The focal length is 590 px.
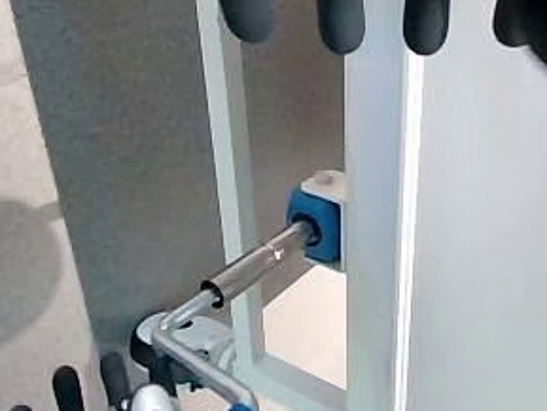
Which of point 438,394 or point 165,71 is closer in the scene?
point 438,394

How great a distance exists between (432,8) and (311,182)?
30.1 cm

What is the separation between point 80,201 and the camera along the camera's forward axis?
768 millimetres

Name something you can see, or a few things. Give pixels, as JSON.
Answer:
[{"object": "bent crank", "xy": [194, 324]}]

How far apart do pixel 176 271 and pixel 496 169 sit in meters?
0.683

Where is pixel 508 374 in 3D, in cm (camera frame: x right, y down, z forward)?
(13.2, 9.6, 31.1)

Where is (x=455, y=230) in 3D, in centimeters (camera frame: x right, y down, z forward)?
(9.8, 1.3, 30.7)

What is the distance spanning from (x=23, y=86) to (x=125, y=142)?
0.133 meters

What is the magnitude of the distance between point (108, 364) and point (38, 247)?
0.423 m

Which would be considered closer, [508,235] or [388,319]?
[508,235]

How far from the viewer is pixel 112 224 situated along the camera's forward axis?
806 millimetres

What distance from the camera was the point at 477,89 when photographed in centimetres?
27.5

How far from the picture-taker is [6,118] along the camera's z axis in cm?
68.7

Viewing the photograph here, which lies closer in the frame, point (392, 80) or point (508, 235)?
point (508, 235)

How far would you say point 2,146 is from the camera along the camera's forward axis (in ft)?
2.265

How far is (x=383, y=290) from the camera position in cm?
38.3

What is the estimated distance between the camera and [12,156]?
699 millimetres

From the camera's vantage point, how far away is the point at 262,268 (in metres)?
0.411
